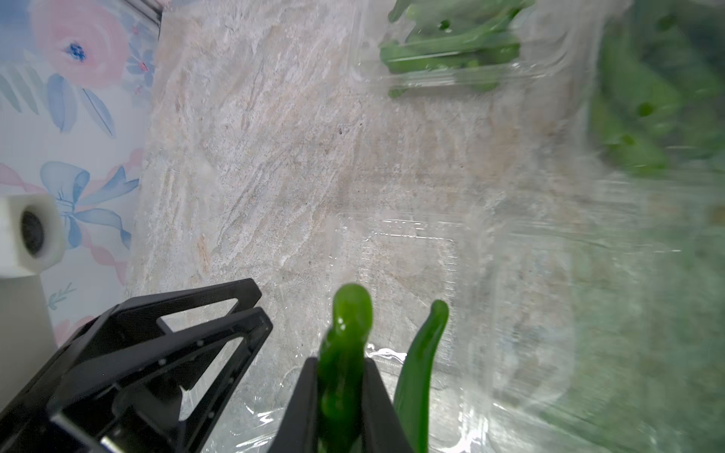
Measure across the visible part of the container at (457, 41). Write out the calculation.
Real size ~ 22.3 cm
Edge pixels: (350, 48), (573, 48)
Size in pixels = 573 - 350 = 223 px
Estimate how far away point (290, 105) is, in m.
0.34
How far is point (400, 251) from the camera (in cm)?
27.0
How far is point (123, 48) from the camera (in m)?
0.49
